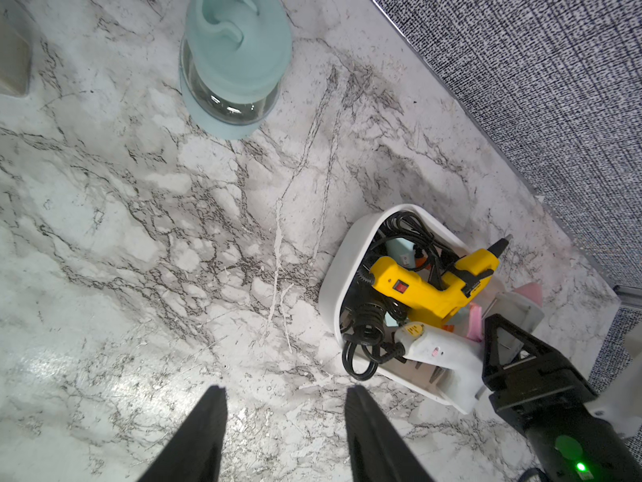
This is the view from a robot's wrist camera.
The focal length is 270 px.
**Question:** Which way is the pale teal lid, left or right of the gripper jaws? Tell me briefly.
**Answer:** Left for the pale teal lid.

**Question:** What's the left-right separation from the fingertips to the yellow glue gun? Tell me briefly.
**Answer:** About 147 mm to the right.

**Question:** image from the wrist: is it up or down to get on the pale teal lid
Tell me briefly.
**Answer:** Up.

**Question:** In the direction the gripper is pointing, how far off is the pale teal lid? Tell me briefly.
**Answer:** Roughly 132 mm.

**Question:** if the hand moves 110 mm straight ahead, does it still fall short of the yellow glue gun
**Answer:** Yes.

